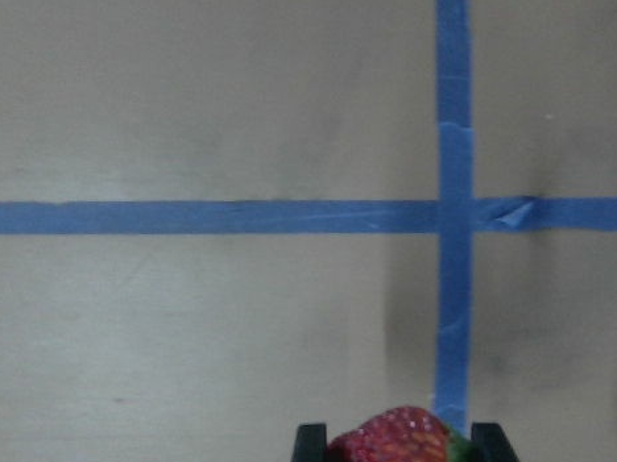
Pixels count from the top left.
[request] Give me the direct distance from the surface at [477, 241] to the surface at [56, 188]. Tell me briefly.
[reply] About 12.5 centimetres.
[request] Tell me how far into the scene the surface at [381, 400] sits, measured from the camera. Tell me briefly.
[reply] About 18.9 centimetres.
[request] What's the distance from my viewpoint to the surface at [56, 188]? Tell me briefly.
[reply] Roughly 18.6 centimetres.
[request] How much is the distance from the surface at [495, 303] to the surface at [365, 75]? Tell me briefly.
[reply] Around 7.7 centimetres.
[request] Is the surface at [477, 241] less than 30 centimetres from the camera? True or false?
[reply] True.
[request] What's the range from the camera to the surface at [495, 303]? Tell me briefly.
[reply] Its depth is about 18.0 centimetres.
